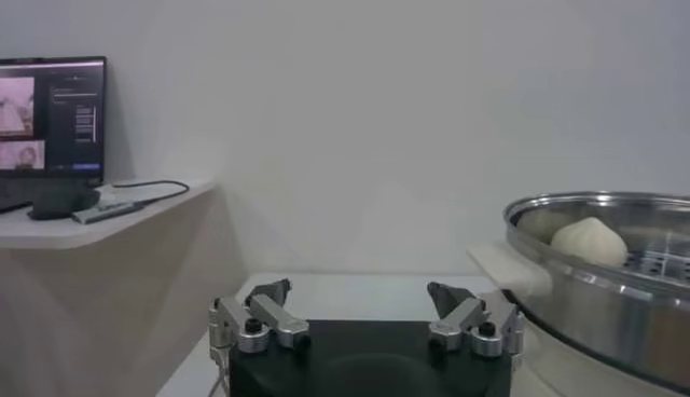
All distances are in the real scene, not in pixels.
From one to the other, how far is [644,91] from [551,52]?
0.586ft

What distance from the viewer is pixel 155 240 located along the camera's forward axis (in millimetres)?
776

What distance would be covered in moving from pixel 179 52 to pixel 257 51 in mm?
158

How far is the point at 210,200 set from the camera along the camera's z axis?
74.5cm

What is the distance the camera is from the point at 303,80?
0.681m

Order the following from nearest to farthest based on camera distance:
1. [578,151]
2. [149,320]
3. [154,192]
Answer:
[154,192], [578,151], [149,320]

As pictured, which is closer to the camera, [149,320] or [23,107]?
[23,107]

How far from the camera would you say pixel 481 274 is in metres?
0.708

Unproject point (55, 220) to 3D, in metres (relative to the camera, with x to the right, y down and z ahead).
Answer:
(-0.385, 0.027, 0.464)

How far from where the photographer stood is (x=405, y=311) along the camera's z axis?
0.596 meters

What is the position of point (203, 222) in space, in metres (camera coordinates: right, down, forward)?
(-0.307, 0.048, 0.756)

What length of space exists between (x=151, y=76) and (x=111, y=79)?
0.288 ft

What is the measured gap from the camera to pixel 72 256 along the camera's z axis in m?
0.805

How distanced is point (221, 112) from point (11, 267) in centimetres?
64.6

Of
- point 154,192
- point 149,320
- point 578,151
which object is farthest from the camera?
point 149,320

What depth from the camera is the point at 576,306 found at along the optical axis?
27.2 cm

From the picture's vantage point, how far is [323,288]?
0.682m

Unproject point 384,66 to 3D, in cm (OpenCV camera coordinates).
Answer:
(7.0, -25.0, 66.2)

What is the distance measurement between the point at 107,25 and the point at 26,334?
76.3cm

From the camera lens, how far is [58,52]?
72.0 centimetres

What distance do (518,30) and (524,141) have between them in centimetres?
19.8

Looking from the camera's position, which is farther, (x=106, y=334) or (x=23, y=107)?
(x=106, y=334)

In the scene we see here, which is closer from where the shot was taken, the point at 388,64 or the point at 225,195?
the point at 388,64
